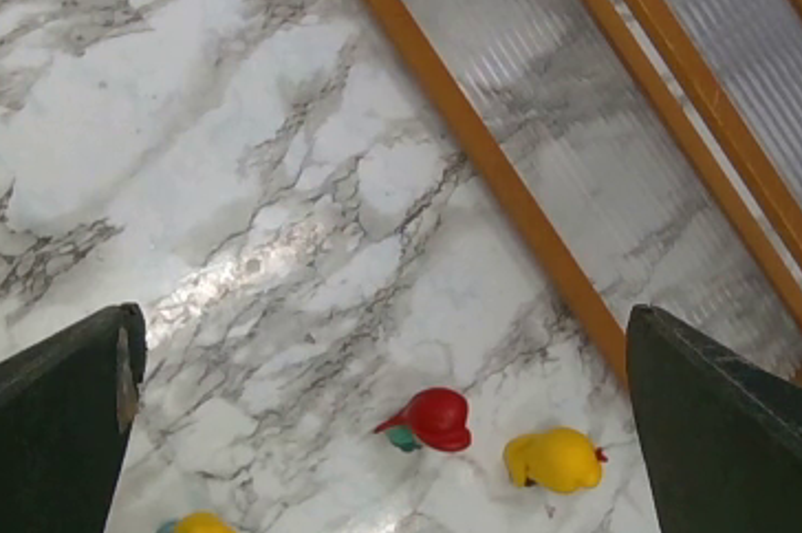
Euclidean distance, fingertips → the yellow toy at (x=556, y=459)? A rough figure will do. Approx. 36 cm.
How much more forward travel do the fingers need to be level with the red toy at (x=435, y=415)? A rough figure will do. Approx. 13 cm.
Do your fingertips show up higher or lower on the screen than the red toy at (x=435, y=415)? Higher.
